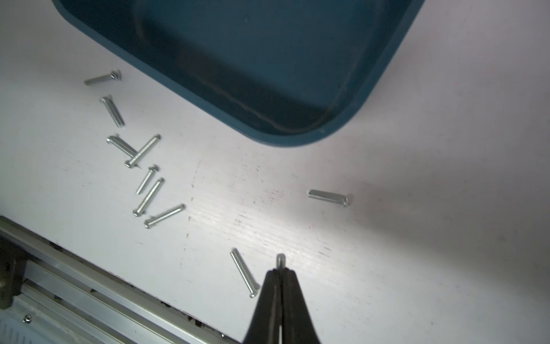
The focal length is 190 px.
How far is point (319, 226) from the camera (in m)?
0.171
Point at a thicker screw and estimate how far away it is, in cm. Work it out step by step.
Position in the image: (140, 210)
Endpoints: (135, 215), (164, 179)
Span in the image = sqrt((164 - 135)^2 + (215 - 179)^2) = 46 px
Physical span ≈ 4.8 cm
Distance = focal length * physical span / span in the image = 190 * 4.8 / 46 = 19.8 cm
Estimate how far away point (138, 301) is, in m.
0.209
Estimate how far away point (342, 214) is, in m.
0.167
